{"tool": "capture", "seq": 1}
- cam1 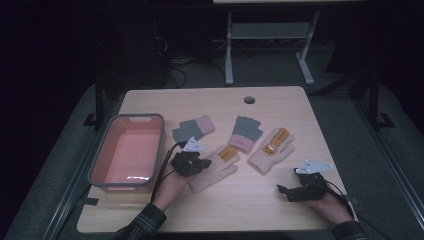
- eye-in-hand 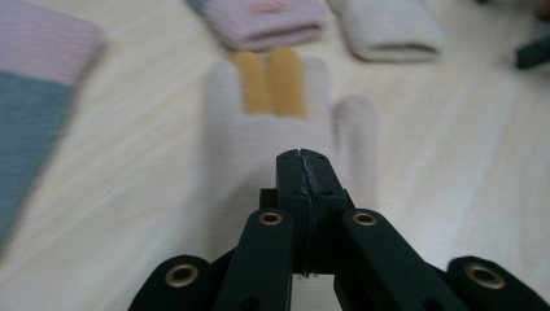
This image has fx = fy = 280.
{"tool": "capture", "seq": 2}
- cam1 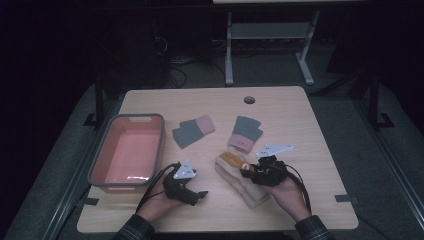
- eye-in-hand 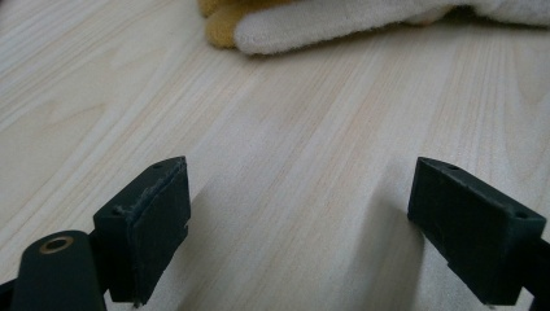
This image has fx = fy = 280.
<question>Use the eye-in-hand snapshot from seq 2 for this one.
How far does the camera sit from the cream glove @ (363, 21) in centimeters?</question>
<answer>12.9 cm</answer>
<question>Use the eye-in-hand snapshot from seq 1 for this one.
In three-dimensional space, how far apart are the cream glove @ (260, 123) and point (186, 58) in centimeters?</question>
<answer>7.2 cm</answer>
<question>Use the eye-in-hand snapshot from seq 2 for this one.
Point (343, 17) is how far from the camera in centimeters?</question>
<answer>12.7 cm</answer>
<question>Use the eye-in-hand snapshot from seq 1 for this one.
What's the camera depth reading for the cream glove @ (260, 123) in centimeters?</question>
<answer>16.8 cm</answer>
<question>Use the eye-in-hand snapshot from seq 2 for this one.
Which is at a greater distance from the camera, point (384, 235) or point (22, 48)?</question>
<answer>Point (22, 48)</answer>
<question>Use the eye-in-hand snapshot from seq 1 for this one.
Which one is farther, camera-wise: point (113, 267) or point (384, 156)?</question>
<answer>Point (384, 156)</answer>
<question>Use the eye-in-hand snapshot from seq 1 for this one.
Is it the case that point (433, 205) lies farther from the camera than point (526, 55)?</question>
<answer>Nope</answer>
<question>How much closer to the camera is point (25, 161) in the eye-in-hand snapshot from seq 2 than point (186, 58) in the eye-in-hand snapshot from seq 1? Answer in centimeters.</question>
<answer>7.6 cm</answer>
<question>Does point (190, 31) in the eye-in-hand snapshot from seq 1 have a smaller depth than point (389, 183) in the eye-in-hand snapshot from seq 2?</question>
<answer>Nope</answer>
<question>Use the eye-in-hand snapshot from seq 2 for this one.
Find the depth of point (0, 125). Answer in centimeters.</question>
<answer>12.1 cm</answer>
